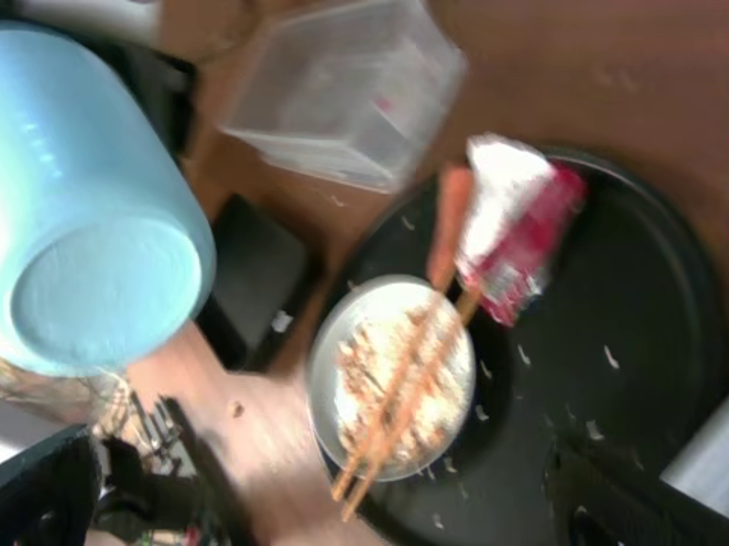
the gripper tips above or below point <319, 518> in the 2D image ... Above.
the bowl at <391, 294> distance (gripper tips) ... 0.417 m.
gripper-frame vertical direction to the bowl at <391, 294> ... Down.
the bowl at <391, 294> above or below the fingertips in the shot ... Above.
